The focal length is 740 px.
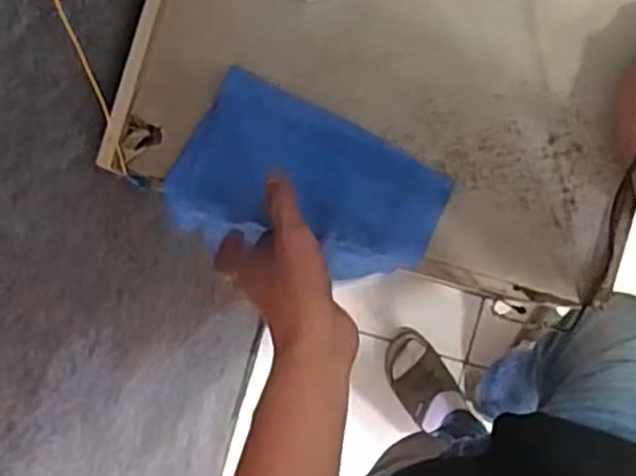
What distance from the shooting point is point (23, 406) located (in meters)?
0.605

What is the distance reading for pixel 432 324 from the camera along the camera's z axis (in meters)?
1.405

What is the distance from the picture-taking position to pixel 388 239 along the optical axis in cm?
56.2

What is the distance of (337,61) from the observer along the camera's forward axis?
567 mm

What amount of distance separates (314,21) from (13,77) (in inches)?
8.65

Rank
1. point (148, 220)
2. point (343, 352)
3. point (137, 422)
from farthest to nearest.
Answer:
1. point (137, 422)
2. point (148, 220)
3. point (343, 352)

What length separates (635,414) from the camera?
64.8cm

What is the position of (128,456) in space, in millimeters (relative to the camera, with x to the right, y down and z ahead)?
(-228, 264, 898)

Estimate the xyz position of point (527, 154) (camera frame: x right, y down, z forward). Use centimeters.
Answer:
(15.4, -6.1, 54.4)

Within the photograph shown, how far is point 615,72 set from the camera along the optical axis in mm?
538

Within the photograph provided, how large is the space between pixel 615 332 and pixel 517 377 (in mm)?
334

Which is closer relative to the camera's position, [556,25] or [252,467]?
[252,467]

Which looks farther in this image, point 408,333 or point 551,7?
point 408,333

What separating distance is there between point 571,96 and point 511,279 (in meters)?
0.141

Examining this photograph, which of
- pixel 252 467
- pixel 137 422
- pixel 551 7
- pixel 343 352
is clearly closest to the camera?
pixel 252 467

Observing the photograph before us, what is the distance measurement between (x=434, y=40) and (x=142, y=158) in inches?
9.50

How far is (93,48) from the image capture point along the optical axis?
54.5 centimetres

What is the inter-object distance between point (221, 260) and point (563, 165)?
0.873 ft

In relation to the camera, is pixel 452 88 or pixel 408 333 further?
pixel 408 333

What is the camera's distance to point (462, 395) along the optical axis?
1356mm

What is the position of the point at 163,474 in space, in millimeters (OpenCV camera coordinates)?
(-212, 327, 1028)

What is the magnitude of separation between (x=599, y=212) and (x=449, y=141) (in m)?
0.120

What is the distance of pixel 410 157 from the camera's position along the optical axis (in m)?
0.548
